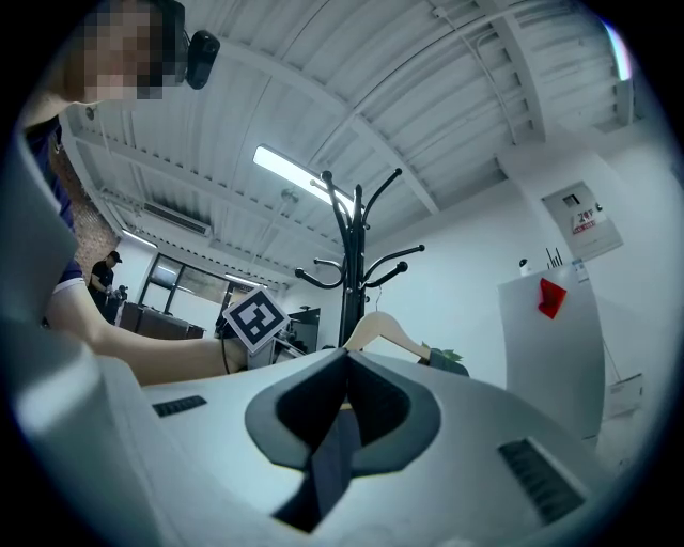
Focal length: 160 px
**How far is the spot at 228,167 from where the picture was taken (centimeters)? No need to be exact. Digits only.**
147

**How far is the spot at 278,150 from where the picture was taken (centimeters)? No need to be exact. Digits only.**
134

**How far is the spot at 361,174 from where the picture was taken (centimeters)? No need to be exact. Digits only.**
157

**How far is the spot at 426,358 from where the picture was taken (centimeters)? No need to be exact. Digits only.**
28

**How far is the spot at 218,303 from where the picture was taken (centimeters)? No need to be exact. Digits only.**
385

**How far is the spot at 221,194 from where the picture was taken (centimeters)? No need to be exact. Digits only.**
169

